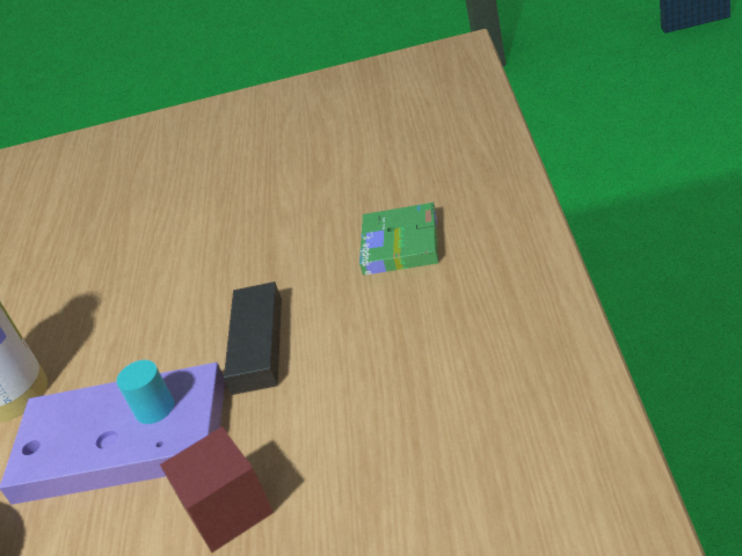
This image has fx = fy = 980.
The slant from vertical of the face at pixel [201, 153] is 90°.
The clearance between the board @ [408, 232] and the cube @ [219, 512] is 18.8 centimetres.
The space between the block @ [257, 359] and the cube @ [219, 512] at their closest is 6.9 centimetres.
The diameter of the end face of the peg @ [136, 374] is 2.7 centimetres.
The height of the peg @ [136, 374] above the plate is 3.2 centimetres.
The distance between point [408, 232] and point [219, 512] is 27.6 centimetres.
